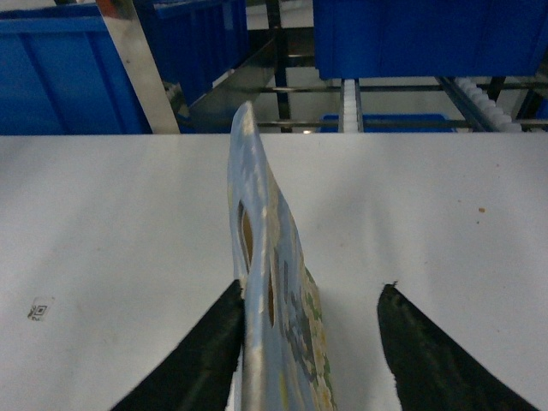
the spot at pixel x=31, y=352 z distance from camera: 24.9 cm
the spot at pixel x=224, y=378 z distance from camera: 7.7 cm
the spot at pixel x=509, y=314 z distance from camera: 23.0 cm
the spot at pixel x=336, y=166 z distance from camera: 35.2 cm
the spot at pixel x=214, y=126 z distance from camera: 55.3 cm
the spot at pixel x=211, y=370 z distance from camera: 6.7 cm
